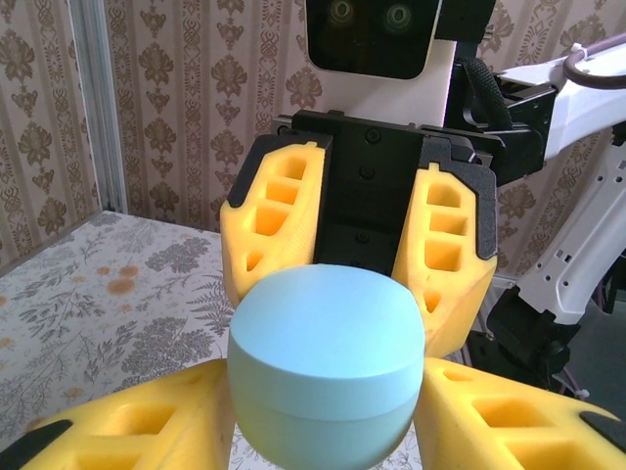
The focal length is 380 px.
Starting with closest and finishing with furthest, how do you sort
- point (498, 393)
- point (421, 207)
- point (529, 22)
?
1. point (498, 393)
2. point (421, 207)
3. point (529, 22)

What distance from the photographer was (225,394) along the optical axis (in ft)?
0.256

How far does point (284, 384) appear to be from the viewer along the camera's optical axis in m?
0.060

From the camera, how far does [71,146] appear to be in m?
0.714

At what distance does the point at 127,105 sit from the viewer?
29.34 inches

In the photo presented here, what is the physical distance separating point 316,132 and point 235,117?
0.618m

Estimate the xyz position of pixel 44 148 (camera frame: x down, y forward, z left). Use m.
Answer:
(-0.151, 0.655, 0.472)

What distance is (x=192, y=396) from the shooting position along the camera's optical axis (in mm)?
70

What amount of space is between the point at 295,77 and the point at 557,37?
0.418 metres

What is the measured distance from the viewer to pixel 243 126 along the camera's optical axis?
727 millimetres

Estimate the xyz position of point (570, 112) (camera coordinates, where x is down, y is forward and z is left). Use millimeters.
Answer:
(-84, 258, -174)

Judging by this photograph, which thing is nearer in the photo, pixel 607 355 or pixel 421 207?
pixel 421 207

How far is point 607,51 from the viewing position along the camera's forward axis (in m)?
0.275

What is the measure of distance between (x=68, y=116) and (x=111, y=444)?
80.4cm

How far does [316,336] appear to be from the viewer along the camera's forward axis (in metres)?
0.067

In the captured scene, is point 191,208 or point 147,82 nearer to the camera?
point 147,82

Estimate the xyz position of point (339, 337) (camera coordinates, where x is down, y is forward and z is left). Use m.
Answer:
(0.018, 0.068, -0.004)

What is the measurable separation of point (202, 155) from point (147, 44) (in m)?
0.217

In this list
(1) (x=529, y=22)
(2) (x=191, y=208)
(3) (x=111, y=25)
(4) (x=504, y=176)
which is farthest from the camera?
(2) (x=191, y=208)

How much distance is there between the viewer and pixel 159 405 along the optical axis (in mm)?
67

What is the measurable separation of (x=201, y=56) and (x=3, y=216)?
421 mm

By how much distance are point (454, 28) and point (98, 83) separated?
0.777 meters

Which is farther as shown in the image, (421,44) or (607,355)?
(607,355)
